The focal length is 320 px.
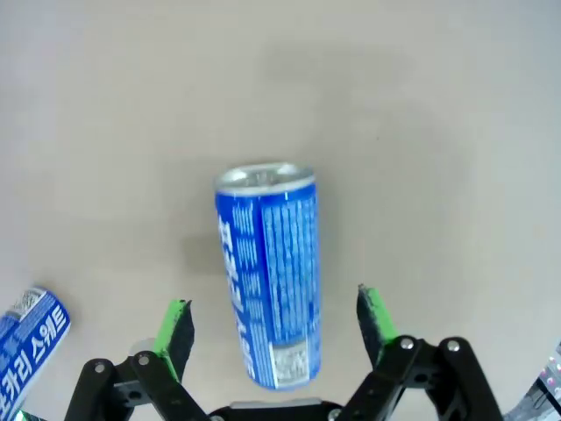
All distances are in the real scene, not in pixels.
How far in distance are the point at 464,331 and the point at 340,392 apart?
0.425 ft

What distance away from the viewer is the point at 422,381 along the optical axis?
0.339 feet

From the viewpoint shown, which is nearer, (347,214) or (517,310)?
(347,214)

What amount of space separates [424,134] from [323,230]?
0.090 meters

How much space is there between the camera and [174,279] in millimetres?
210

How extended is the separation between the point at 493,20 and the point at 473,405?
23.1 centimetres

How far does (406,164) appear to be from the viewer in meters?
0.188

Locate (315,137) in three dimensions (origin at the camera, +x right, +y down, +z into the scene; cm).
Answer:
(2.0, -4.6, 18.0)

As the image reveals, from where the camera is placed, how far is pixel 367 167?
0.188 m

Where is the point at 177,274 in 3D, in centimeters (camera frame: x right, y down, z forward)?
(-7.1, 4.0, 20.8)

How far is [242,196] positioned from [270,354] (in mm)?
93

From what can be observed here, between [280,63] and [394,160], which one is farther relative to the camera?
[394,160]

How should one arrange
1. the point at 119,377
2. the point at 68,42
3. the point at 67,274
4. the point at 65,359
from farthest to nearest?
1. the point at 65,359
2. the point at 67,274
3. the point at 68,42
4. the point at 119,377

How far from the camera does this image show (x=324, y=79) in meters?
0.169

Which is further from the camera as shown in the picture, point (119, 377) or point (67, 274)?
point (67, 274)

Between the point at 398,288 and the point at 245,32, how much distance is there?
7.92 inches

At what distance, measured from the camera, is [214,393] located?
25.6 cm

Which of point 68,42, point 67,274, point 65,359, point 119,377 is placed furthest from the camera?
point 65,359

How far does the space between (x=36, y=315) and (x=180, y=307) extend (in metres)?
0.147

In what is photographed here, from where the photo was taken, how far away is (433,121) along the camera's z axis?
179 mm

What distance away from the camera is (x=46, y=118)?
0.540ft

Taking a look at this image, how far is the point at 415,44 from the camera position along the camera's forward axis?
161 mm

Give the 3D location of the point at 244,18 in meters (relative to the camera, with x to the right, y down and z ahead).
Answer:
(-0.020, -0.112, 0.154)
